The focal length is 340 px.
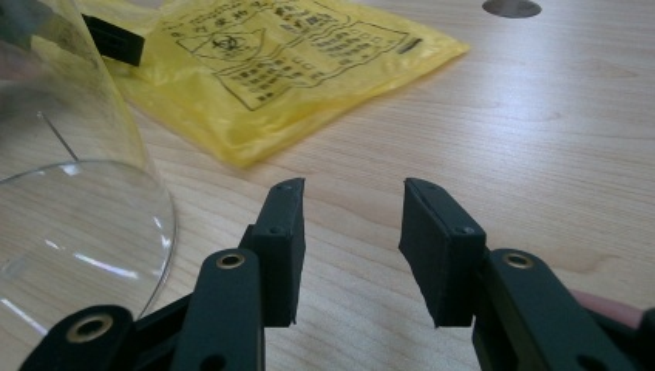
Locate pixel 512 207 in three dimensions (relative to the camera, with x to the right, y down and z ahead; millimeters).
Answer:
(87, 11, 156)

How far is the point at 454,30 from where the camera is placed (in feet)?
0.929

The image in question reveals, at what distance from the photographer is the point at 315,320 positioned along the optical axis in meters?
0.127

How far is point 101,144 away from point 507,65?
0.279m

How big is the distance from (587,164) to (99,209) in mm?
252

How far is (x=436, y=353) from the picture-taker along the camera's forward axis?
0.117 meters

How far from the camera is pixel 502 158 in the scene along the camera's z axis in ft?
0.583

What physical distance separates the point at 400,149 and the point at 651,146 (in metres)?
0.131

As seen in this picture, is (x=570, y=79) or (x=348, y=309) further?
(x=570, y=79)

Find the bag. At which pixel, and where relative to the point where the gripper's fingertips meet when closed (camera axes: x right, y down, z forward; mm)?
[271, 62], offset (-51, -99, 141)

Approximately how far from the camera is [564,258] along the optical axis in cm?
13.7

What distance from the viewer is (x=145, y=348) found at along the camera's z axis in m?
0.061

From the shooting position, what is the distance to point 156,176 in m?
0.185

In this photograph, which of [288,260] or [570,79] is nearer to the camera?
[288,260]

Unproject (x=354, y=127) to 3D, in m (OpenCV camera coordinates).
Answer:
(0.017, -0.035, 0.203)

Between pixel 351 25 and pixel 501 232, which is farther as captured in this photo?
pixel 351 25

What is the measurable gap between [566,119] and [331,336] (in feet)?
0.601

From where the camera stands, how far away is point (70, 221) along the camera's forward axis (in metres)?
0.167

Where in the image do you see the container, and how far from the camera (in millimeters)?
[70, 224], 165 millimeters
